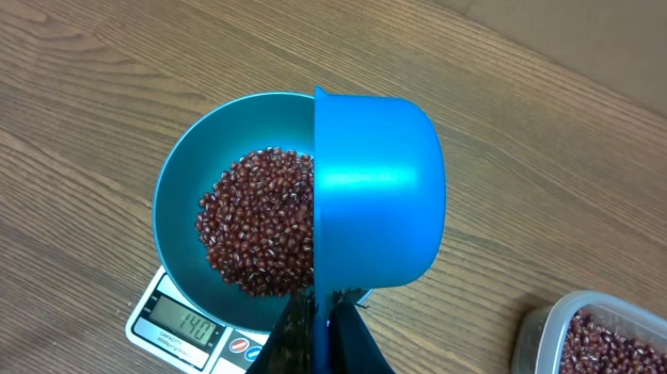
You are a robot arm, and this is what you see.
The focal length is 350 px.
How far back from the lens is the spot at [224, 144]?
About 27.4 cm.
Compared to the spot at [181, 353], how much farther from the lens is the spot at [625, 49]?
About 10.8 cm.
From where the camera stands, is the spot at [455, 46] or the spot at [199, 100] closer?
The spot at [199, 100].
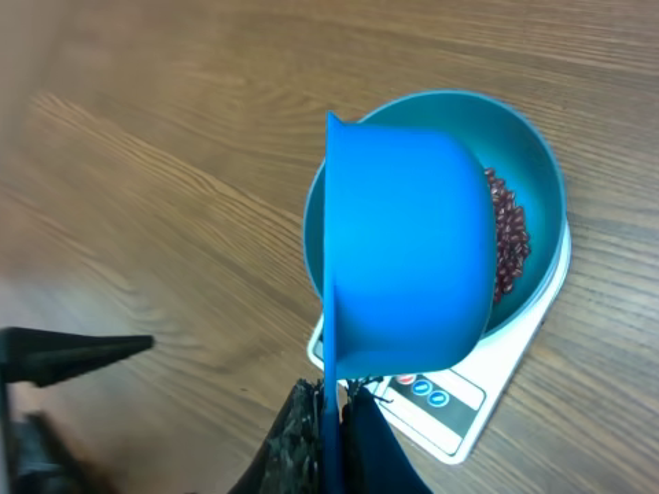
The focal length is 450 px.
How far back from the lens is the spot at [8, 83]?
About 77.3 cm.
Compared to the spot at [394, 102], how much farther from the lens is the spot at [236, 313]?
About 15.8 cm.
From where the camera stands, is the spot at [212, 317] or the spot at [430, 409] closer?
The spot at [430, 409].
